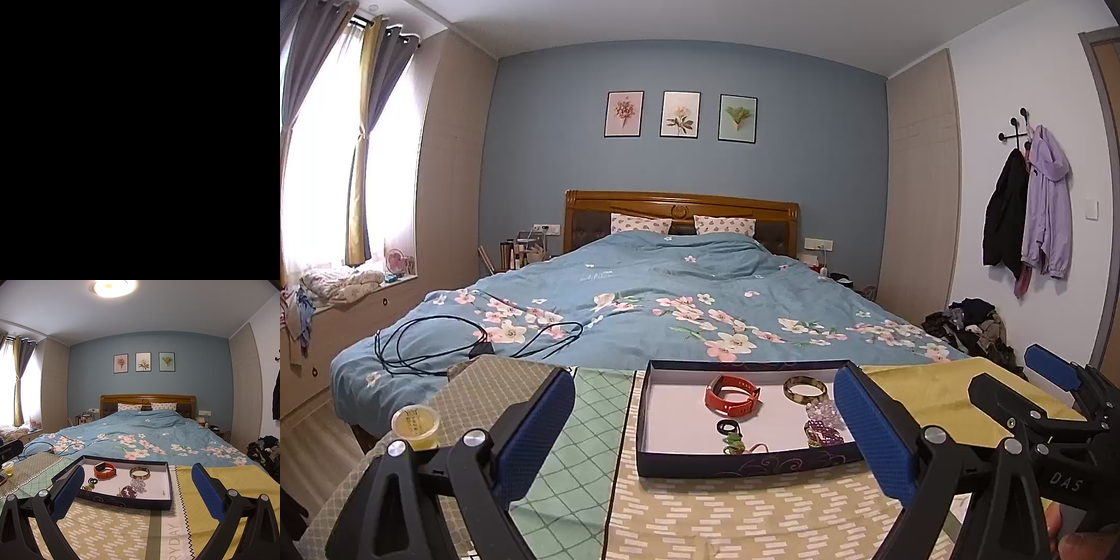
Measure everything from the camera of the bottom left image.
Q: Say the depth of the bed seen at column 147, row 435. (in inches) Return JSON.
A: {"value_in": 43.9}
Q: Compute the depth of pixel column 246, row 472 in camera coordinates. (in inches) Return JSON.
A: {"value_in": 12.7}
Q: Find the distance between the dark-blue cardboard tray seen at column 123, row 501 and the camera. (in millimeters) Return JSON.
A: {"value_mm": 236}
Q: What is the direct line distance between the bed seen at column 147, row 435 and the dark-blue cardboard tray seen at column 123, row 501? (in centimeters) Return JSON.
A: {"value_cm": 88.5}
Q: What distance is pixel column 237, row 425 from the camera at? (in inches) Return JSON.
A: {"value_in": 79.4}
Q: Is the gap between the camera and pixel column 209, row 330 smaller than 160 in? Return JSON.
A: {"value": true}
